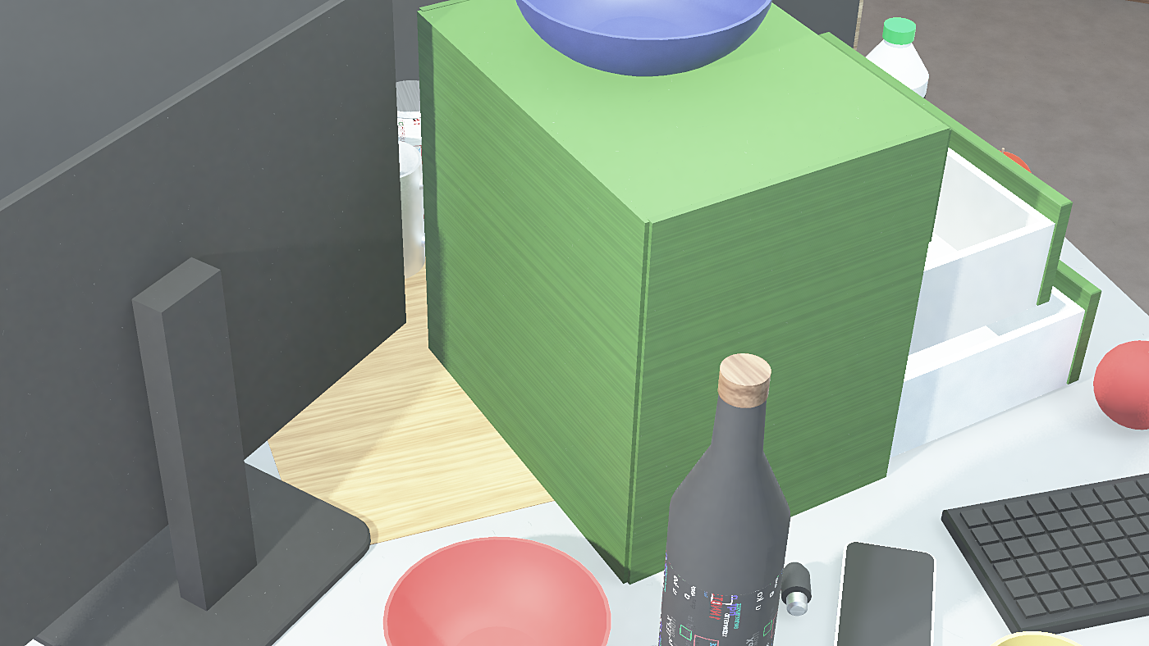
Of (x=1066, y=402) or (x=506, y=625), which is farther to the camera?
(x=1066, y=402)

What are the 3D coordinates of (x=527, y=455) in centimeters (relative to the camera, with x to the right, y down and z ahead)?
(-3.8, 10.5, 138.3)

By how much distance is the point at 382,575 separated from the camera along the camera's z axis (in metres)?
1.29

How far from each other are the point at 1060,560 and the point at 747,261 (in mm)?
360

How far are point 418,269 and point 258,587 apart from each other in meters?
0.42

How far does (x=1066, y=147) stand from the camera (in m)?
3.54

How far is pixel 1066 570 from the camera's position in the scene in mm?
1293

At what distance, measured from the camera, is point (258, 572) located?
127.9 cm

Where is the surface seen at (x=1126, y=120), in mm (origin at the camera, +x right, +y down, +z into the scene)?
(1152, -424, 3632)

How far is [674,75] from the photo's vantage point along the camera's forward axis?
4.078 feet

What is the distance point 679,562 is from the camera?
1089mm

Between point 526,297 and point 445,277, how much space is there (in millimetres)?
151

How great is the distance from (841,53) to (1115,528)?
0.42 m

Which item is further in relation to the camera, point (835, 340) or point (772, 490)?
point (835, 340)

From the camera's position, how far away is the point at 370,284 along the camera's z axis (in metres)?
1.34

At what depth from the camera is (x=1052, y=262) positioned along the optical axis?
136.5 centimetres

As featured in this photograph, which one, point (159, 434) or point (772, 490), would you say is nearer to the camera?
point (772, 490)
